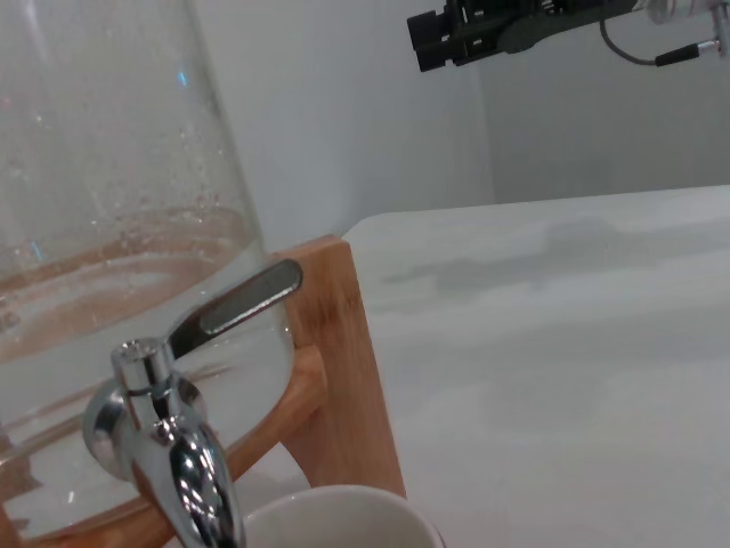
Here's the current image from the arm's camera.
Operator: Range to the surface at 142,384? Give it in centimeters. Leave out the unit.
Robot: 17.6
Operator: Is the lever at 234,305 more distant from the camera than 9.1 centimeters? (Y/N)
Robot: Y
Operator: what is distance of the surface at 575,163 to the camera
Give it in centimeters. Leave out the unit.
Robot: 117.4
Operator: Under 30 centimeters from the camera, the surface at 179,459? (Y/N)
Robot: Y
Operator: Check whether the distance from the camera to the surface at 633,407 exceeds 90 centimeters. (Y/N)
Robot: N
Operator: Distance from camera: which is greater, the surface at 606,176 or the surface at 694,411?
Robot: surface at 606,176
